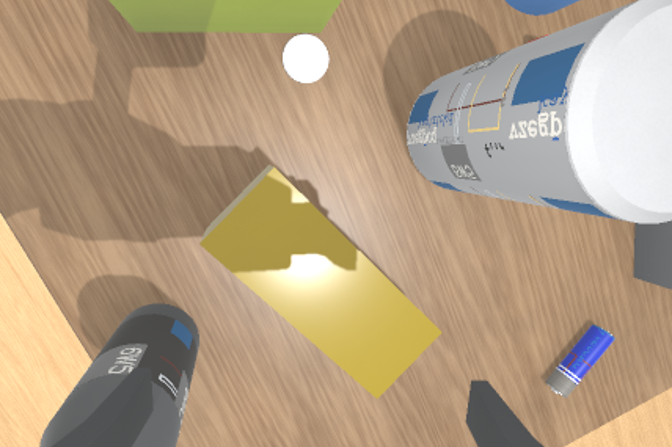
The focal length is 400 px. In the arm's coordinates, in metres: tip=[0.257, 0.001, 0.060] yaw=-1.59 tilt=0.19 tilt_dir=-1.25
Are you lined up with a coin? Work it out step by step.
Coin: pixel (305, 58)
Where the gripper would land: (282, 295)
Error right in the picture ≈ 0.014 m
Error up in the picture ≈ 0.114 m
Picture right, in the arm's axes = (cos(yaw), sin(yaw)) = (cos(-1.59), sin(-1.59)) = (-0.019, -1.000)
Picture up, in the arm's axes = (-sin(yaw), cos(yaw)) = (1.000, -0.019)
Move = error right · picture right + error up · picture up = 0.014 · (-0.019, -1.000) + 0.114 · (1.000, -0.019) = (0.114, -0.016) m
Target = tip + move = (0.257, 0.001) + (0.114, -0.016) = (0.371, -0.015) m
Length of the move = √(0.114² + (-0.016)²) = 0.115 m
Lined up (within 0.02 m)? 0.115 ≥ 0.02, so no
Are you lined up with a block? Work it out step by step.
Block: pixel (319, 281)
Where the gripper would land: (282, 295)
Error right in the picture ≈ 0.018 m
Error up in the picture ≈ 0.006 m
Picture right, in the arm's axes = (cos(yaw), sin(yaw)) = (cos(-1.59), sin(-1.59)) = (-0.019, -1.000)
Picture up, in the arm's axes = (-sin(yaw), cos(yaw)) = (1.000, -0.019)
Move = error right · picture right + error up · picture up = 0.018 · (-0.019, -1.000) + 0.006 · (1.000, -0.019) = (0.006, -0.018) m
Target = tip + move = (0.257, 0.001) + (0.006, -0.018) = (0.263, -0.017) m
Length of the move = √(0.006² + (-0.018)²) = 0.019 m
Lined up (within 0.02 m)? 0.019 < 0.02, so yes
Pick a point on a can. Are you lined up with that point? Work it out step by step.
Can: pixel (584, 116)
Where the gripper would land: (282, 295)
Error right in the picture ≈ 0.075 m
Error up in the picture ≈ 0.077 m
Picture right, in the arm's axes = (cos(yaw), sin(yaw)) = (cos(-1.59), sin(-1.59)) = (-0.019, -1.000)
Picture up, in the arm's axes = (-sin(yaw), cos(yaw)) = (1.000, -0.019)
Move = error right · picture right + error up · picture up = 0.075 · (-0.019, -1.000) + 0.077 · (1.000, -0.019) = (0.076, -0.076) m
Target = tip + move = (0.257, 0.001) + (0.076, -0.076) = (0.333, -0.075) m
Length of the move = √(0.076² + (-0.076)²) = 0.107 m
Lined up (within 0.02 m)? 0.107 ≥ 0.02, so no
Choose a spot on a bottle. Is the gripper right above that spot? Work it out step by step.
Bottle: pixel (171, 366)
Where the gripper would land: (282, 295)
Error right in the picture ≈ -0.048 m
Error up in the picture ≈ -0.025 m
Picture right, in the arm's axes = (cos(yaw), sin(yaw)) = (cos(-1.59), sin(-1.59)) = (-0.019, -1.000)
Picture up, in the arm's axes = (-sin(yaw), cos(yaw)) = (1.000, -0.019)
Move = error right · picture right + error up · picture up = -0.048 · (-0.019, -1.000) + (-0.025) · (1.000, -0.019) = (-0.024, 0.048) m
Target = tip + move = (0.257, 0.001) + (-0.024, 0.048) = (0.233, 0.049) m
Length of the move = √((-0.024)² + 0.048²) = 0.054 m
Lined up (within 0.02 m)? 0.054 ≥ 0.02, so no
